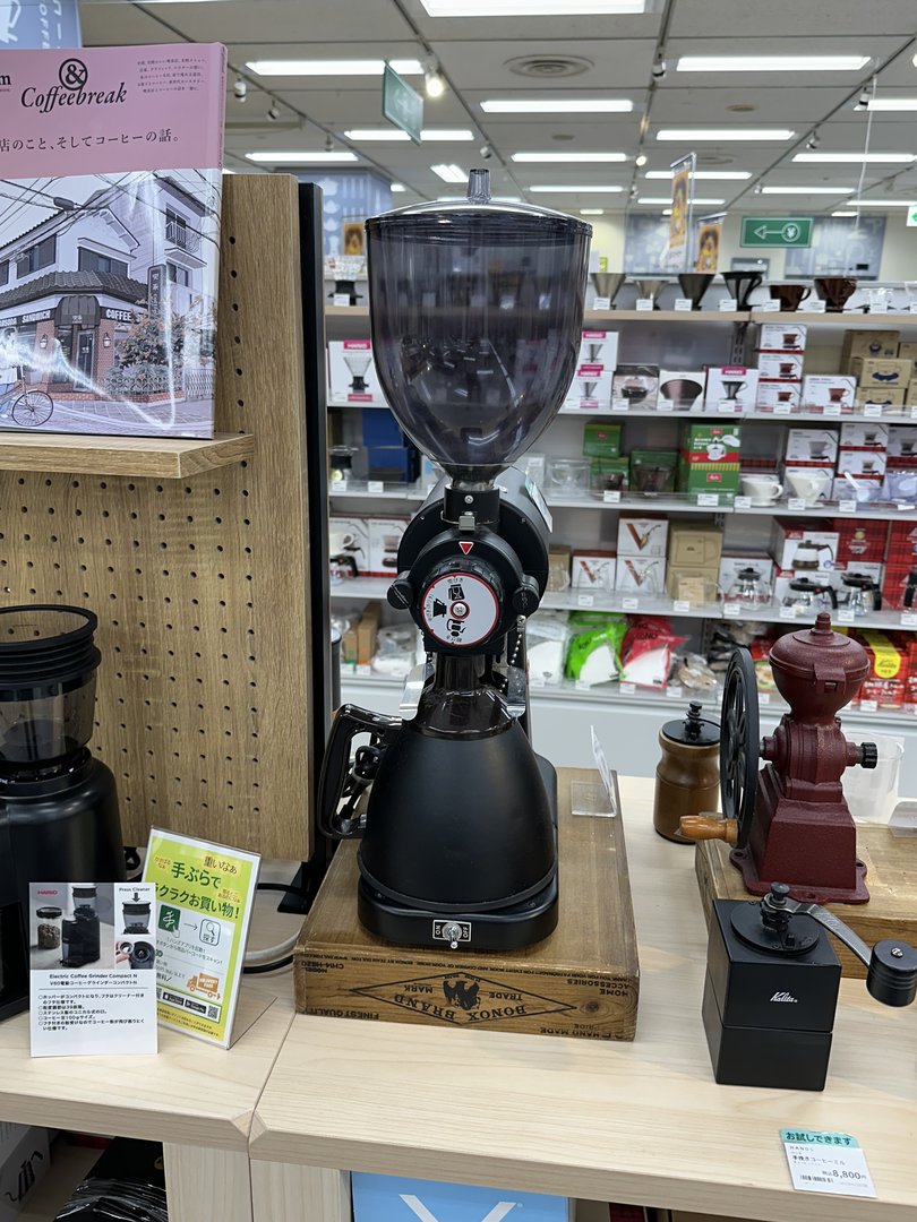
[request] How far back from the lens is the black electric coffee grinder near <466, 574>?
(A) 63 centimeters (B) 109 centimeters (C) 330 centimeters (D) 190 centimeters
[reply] B
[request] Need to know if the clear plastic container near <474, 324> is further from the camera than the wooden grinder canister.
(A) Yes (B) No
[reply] B
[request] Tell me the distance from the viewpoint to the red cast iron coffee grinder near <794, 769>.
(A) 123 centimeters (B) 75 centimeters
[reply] A
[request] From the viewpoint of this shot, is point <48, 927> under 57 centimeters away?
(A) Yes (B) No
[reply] B
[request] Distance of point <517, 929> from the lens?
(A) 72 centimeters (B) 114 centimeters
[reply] B
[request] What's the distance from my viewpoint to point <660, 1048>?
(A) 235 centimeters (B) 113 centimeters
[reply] B
